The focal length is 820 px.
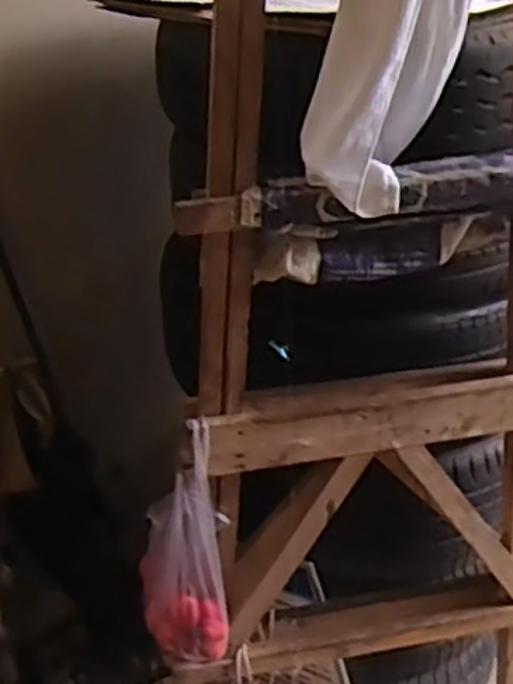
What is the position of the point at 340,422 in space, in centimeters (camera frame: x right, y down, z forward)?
(11.8, 11.3, 117.1)

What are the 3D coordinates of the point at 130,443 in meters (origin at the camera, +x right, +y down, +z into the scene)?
(-0.266, 0.212, 1.710)

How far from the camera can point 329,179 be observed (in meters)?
1.037

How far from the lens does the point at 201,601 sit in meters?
1.199

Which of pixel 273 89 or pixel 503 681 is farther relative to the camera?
pixel 503 681

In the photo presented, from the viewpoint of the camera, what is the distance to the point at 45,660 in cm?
167.1

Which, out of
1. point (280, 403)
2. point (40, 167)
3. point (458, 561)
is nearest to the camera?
point (280, 403)

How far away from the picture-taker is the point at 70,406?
1604mm

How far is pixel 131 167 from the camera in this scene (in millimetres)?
1589

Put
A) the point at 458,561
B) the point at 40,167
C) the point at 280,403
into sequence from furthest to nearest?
the point at 458,561, the point at 40,167, the point at 280,403

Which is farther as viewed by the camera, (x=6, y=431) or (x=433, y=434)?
(x=6, y=431)

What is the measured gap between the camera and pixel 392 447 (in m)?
1.206

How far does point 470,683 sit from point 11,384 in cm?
116.2

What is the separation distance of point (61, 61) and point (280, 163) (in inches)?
22.71

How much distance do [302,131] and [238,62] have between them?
0.134 m

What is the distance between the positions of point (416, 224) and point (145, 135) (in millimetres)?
676

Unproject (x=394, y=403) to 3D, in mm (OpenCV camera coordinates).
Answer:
(196, 89, 1191)

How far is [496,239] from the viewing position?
47.07 inches

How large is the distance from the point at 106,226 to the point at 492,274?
0.724m

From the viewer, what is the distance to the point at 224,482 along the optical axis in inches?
47.39

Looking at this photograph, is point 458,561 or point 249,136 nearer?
point 249,136

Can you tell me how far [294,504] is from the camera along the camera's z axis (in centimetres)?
124.4

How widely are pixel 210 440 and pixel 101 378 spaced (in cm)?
55.1
